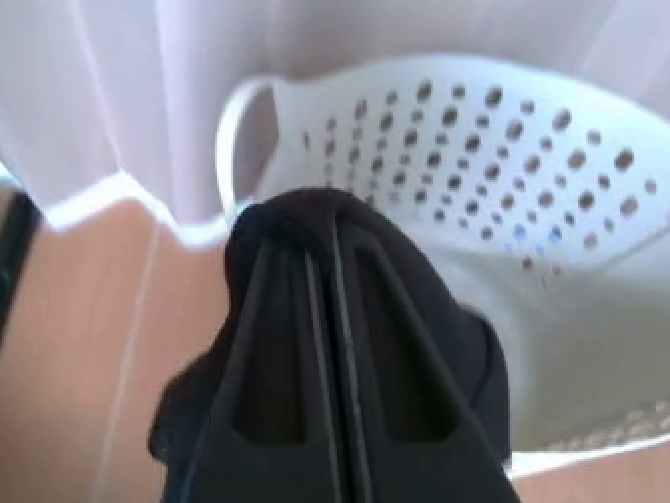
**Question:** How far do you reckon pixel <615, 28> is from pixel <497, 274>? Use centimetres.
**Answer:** about 34.1 cm

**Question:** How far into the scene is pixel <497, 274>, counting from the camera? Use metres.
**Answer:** about 0.847 m

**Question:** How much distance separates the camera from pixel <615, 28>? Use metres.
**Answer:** about 0.590 m

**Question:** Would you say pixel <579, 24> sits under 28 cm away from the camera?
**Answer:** no

